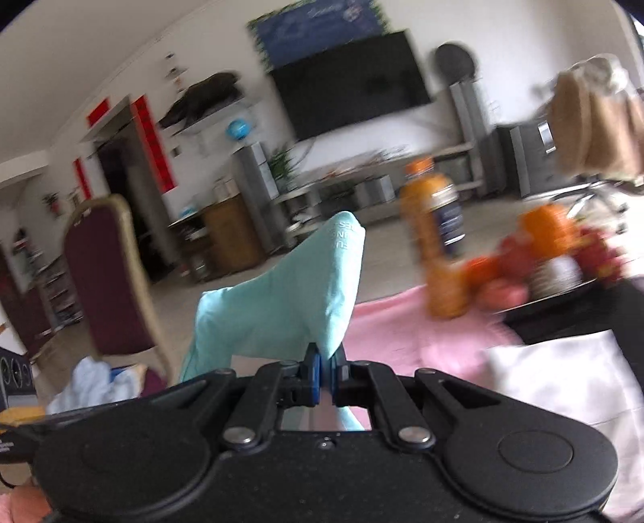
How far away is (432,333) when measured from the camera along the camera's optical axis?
54.3cm

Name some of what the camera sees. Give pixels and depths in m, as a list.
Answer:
- orange bottle (437, 213): 0.462 m

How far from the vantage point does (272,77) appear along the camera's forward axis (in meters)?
2.06

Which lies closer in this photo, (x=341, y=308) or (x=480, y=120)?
(x=341, y=308)

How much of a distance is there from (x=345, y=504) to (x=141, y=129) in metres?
3.45

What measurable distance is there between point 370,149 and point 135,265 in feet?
6.89

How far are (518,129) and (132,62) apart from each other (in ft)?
12.01

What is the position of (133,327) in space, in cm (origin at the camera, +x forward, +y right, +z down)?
(66.7, -51.5, 13.6)

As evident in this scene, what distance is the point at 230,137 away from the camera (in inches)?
89.31

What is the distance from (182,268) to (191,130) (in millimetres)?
1318

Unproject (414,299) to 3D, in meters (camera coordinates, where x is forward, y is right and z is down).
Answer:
(0.655, 0.196, 0.053)

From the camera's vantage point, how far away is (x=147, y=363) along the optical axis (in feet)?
5.49

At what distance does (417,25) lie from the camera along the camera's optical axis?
1.73 metres

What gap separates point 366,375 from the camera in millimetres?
95

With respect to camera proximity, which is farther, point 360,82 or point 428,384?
point 360,82

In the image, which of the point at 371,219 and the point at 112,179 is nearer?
the point at 371,219

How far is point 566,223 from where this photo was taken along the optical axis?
1.298 ft

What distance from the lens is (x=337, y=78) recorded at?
2.02m
